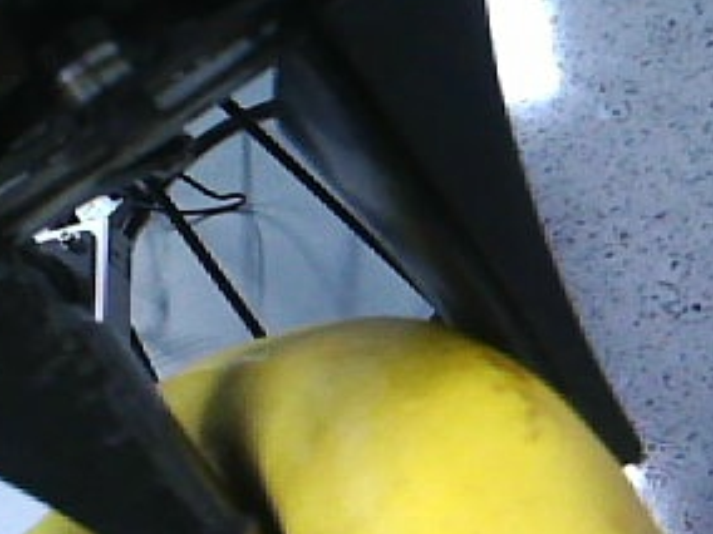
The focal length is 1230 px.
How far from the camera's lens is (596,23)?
392 mm

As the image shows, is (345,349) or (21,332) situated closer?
(21,332)

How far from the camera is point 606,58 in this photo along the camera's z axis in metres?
0.384

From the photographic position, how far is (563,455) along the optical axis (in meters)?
0.120

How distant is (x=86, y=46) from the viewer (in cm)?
13.4

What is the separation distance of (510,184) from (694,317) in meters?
0.187

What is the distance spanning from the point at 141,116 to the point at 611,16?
0.900ft

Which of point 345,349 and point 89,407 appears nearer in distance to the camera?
point 89,407

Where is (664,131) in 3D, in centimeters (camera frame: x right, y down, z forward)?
(9.2, -4.1, 36.2)

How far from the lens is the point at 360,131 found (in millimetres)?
158

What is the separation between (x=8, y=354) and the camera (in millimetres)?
141

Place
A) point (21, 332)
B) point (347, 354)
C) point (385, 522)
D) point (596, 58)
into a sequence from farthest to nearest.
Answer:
point (596, 58), point (347, 354), point (21, 332), point (385, 522)

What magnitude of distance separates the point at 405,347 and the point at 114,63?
50 millimetres

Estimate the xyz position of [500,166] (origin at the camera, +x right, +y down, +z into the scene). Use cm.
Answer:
(1.9, -1.3, 15.8)

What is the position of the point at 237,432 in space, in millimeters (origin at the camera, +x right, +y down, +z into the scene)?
(-16, 22, 167)

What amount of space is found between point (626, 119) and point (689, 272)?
58 millimetres

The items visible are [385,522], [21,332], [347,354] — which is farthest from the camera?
[347,354]

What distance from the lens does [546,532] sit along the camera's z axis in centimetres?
10.6

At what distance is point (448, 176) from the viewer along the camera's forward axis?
0.509 feet

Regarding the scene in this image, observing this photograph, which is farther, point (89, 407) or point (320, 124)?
point (320, 124)

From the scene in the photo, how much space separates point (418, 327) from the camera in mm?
168

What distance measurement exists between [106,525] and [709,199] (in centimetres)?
24.2
